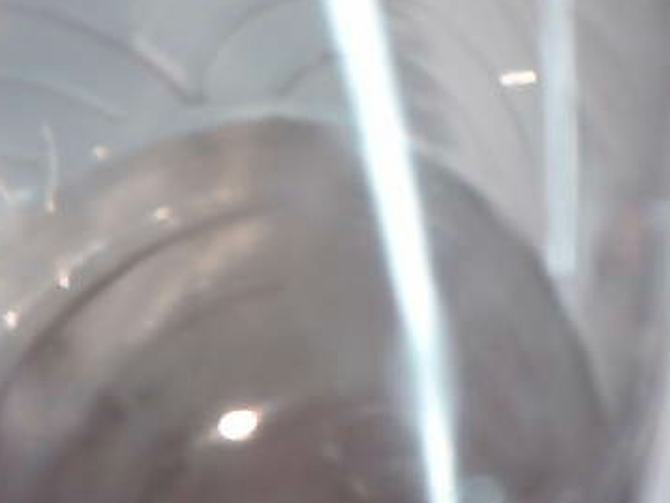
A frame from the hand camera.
> How far is the point at column 218, row 64 from where the picture was taken (cm)? Leave out the unit.
22.8
> For this image, determine the depth of the point at column 365, row 64. I need it in cm. Leave out the unit.
25.5
> Which one is more in the foreground, the point at column 122, row 186 or the point at column 547, row 271?
point at column 122, row 186
> I'm checking: the point at column 76, row 83 further than 9 centimeters from the camera? True or false?
true
> For this image, determine the depth of the point at column 565, row 336. I need it in cm. Leave out the unit.
31.5
